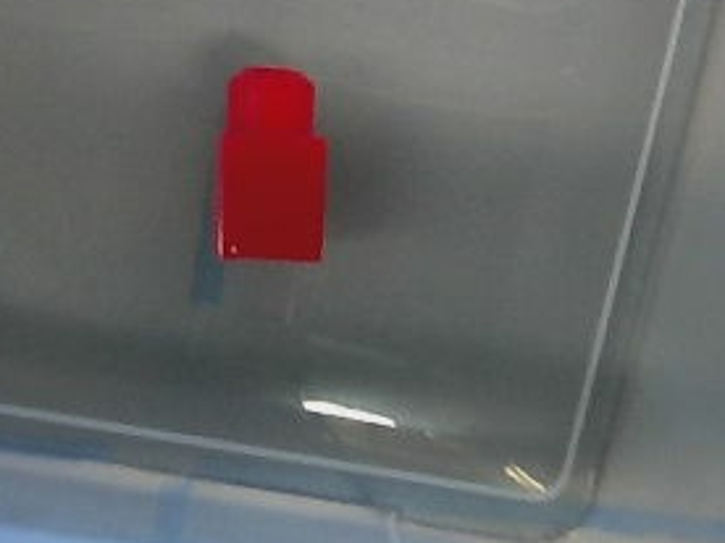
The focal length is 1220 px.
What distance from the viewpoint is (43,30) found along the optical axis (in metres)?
0.376

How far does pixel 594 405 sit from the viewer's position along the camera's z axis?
426mm

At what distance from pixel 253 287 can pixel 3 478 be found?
99mm

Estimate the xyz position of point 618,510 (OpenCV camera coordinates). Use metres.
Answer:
(0.091, 0.085, 0.433)

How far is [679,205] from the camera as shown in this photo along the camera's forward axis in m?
0.421

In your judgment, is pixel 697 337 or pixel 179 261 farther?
pixel 697 337

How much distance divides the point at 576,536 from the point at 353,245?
132 mm

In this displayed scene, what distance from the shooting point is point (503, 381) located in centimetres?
41.9

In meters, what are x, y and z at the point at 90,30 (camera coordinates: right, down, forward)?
(-0.085, -0.076, 0.378)

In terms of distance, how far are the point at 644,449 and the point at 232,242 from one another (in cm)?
17.1

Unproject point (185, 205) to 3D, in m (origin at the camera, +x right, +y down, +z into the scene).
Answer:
(-0.057, -0.021, 0.391)

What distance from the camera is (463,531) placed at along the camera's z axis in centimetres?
42.5

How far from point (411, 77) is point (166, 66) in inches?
3.11

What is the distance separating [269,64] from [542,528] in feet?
0.612

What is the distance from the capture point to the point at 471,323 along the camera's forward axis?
0.414 metres

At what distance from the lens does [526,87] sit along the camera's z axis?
15.93 inches

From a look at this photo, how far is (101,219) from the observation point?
0.387m

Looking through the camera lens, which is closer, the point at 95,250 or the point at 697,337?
the point at 95,250

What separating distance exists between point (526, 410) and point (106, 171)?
0.164m

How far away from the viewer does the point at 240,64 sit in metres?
0.388
